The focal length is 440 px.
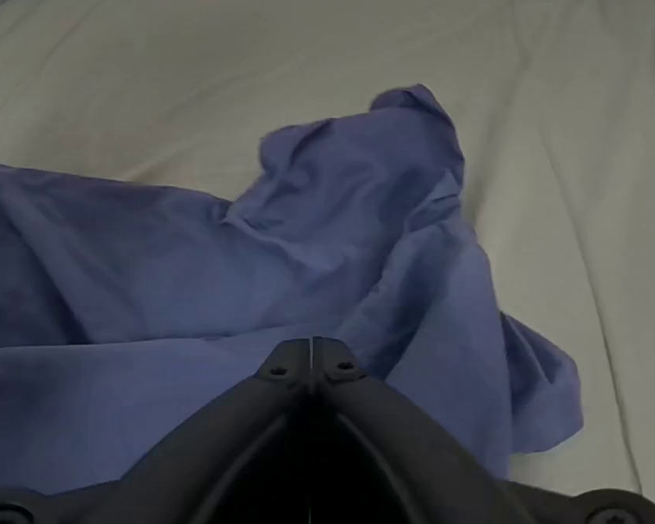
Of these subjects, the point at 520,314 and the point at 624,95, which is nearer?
the point at 520,314

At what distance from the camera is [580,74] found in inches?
15.24

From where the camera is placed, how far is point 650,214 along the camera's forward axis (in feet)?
0.931

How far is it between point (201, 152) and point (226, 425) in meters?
0.326

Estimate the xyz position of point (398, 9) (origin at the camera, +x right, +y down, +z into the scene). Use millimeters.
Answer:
(98, -326, 512)

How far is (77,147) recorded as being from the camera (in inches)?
15.11

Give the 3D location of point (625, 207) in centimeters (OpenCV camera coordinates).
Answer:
(22.8, -2.9, 29.1)

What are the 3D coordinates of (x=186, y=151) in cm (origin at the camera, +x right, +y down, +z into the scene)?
(-12.3, -9.3, 36.5)

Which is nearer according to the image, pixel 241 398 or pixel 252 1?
pixel 241 398

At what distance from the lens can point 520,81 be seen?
388 mm

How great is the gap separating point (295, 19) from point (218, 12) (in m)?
0.139

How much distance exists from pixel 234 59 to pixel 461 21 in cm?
28.6

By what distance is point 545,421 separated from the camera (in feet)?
0.650

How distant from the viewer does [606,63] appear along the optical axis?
393 mm

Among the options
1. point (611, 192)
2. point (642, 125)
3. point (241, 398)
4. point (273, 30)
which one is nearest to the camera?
point (241, 398)

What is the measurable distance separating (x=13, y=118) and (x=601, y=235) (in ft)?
2.024

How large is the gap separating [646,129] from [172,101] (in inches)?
18.60

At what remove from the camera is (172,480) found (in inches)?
2.43

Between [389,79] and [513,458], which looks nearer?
[513,458]

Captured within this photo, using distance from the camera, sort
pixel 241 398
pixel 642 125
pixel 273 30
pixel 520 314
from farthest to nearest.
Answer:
pixel 273 30, pixel 642 125, pixel 520 314, pixel 241 398

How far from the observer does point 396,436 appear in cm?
7.4

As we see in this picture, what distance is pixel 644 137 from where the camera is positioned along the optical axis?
32.7 cm

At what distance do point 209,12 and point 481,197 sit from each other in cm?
50.1
